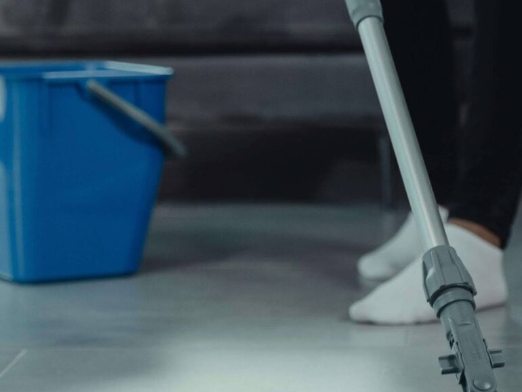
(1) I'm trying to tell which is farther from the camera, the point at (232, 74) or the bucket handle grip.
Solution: The point at (232, 74).
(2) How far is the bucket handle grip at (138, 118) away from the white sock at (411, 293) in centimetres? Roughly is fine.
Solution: 62 cm.
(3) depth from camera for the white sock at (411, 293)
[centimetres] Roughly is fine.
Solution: 238 cm.
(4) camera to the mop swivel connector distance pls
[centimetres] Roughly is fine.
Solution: 170 cm.
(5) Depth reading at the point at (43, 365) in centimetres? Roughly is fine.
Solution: 213 cm.
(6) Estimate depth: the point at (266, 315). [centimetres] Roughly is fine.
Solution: 244 cm.
